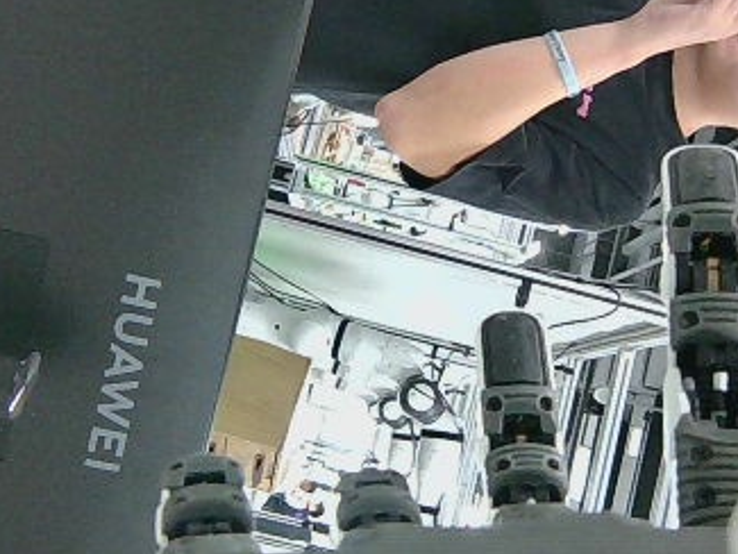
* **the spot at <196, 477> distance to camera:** 22.0 centimetres
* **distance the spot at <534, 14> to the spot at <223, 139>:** 74.0 centimetres
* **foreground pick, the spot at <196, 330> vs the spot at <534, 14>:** the spot at <196, 330>
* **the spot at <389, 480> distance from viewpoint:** 22.3 centimetres
